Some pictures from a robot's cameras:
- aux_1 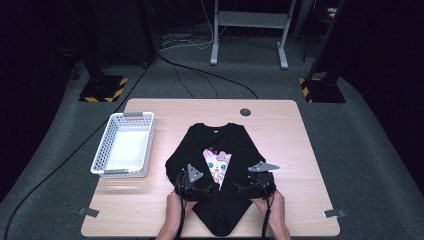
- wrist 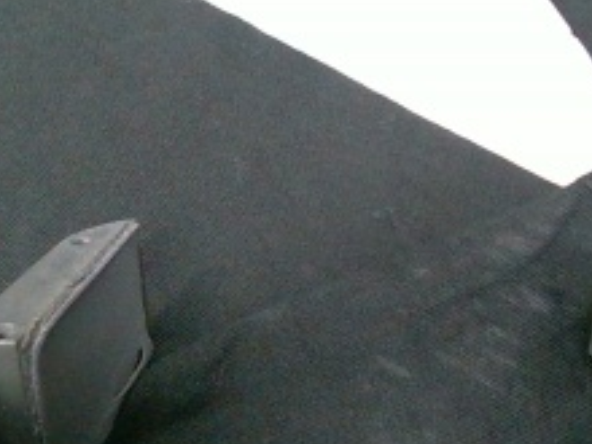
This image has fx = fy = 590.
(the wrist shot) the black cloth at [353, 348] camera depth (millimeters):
90
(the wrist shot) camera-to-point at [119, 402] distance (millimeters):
81
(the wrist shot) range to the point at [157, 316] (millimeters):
95
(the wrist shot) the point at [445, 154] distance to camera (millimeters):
109
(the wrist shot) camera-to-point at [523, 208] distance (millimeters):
101
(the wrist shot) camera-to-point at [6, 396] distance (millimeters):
61
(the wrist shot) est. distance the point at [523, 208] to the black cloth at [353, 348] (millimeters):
40
